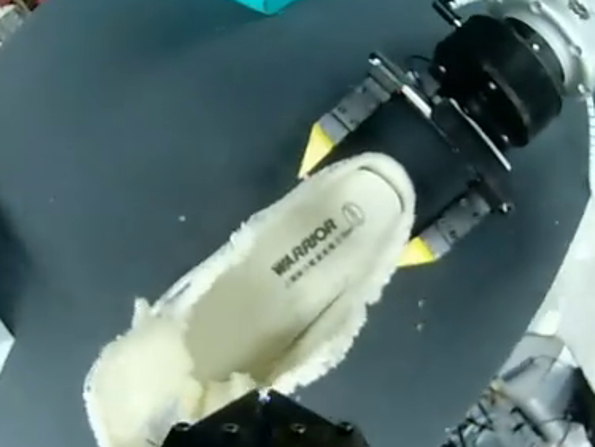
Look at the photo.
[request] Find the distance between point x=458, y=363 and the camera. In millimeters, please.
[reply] Point x=458, y=363 sits about 244 mm away.
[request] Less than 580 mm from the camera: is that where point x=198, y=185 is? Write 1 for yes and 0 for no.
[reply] 1
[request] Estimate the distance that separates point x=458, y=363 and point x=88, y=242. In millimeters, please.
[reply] About 324 mm apart.
